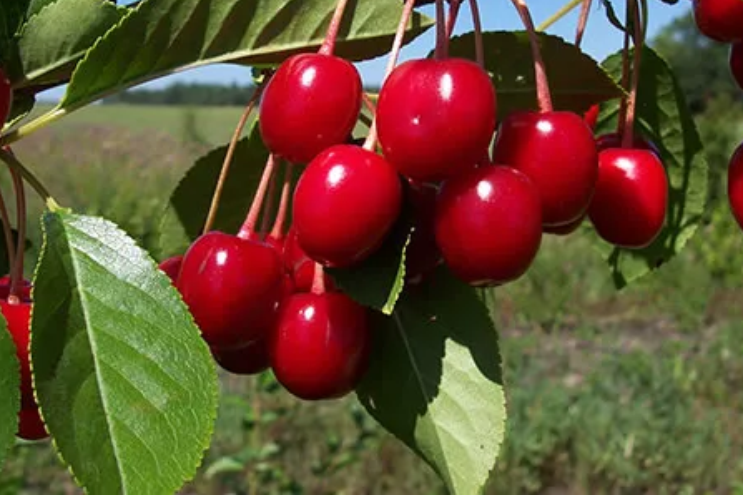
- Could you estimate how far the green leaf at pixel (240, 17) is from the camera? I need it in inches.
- Roughly 8.7 in.
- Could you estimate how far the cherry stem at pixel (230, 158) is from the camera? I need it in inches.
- Roughly 10.2 in.
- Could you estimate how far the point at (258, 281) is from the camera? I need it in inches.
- Roughly 8.7 in.
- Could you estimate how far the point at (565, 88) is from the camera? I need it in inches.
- Roughly 10.2 in.
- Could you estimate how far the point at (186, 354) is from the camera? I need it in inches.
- Roughly 8.2 in.
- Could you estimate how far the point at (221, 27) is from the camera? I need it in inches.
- Roughly 8.7 in.
